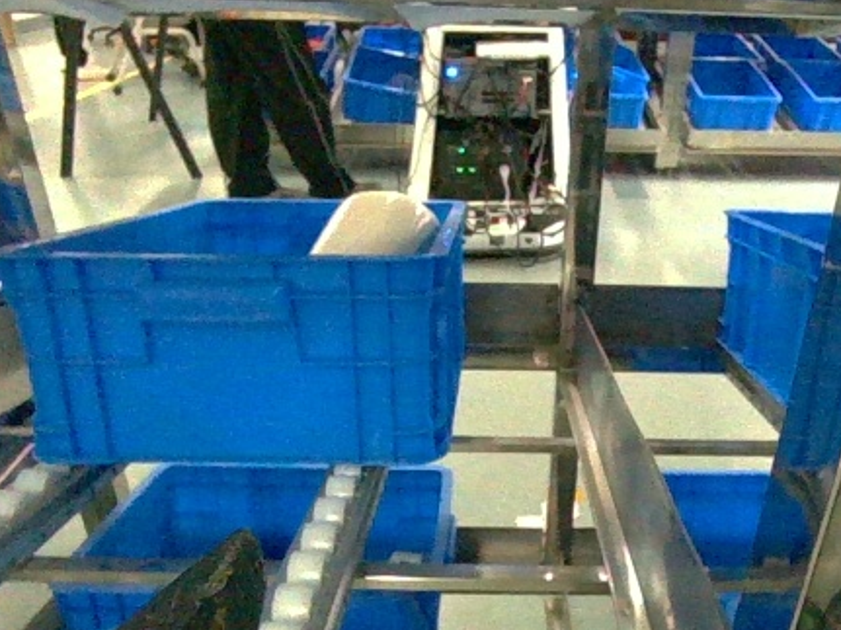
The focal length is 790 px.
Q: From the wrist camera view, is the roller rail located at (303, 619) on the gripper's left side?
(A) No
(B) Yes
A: B
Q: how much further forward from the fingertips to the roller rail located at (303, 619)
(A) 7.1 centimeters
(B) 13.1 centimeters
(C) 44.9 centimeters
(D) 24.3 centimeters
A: D
